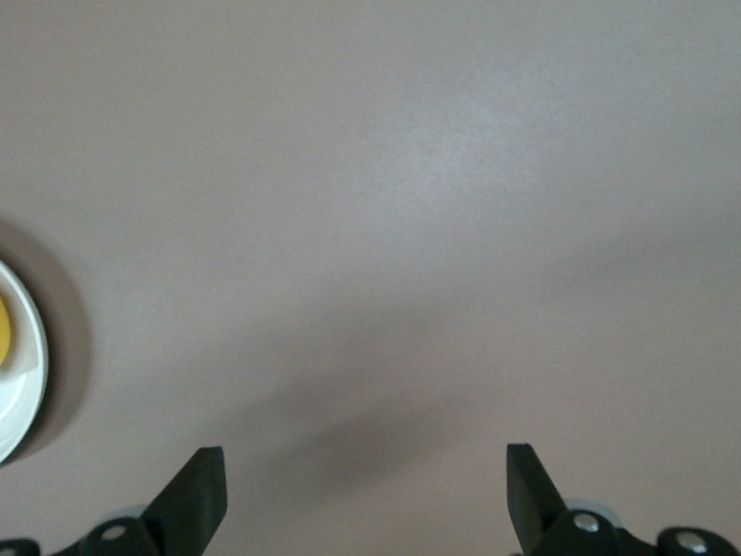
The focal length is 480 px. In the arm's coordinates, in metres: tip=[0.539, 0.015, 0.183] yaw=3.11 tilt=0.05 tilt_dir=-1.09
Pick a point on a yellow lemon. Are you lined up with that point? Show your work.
Yellow lemon: pixel (4, 312)
Where the gripper would land: (387, 338)
Gap right in the image ≈ -0.273 m
Gap up in the image ≈ 0.025 m
Image right, in the arm's axes = (cos(yaw), sin(yaw)) = (cos(3.11), sin(3.11)) = (-1.000, 0.032)
Image up, in the arm's axes = (-sin(yaw), cos(yaw)) = (-0.032, -1.000)
Move = gap right × image right + gap up × image up = -0.273 × (-1.000, 0.032) + 0.025 × (-0.032, -1.000) = (0.272, -0.034) m
Target = tip + move = (0.539, 0.015) + (0.272, -0.034) = (0.811, -0.019) m
Distance to move = √(0.272² + (-0.034)²) = 0.274 m
Lined up (within 0.02 m)? 0.274 ≥ 0.02, so no
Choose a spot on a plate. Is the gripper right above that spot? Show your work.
Plate: pixel (22, 368)
Where the gripper would land: (387, 338)
Gap right in the image ≈ -0.263 m
Gap up in the image ≈ -0.015 m
Image right, in the arm's axes = (cos(yaw), sin(yaw)) = (cos(3.11), sin(3.11)) = (-1.000, 0.032)
Image up, in the arm's axes = (-sin(yaw), cos(yaw)) = (-0.032, -1.000)
Move = gap right × image right + gap up × image up = -0.263 × (-1.000, 0.032) + (-0.015) × (-0.032, -1.000) = (0.263, 0.007) m
Target = tip + move = (0.539, 0.015) + (0.263, 0.007) = (0.802, 0.022) m
Distance to move = √(0.263² + 0.007²) = 0.263 m
Lined up (within 0.02 m)? 0.263 ≥ 0.02, so no
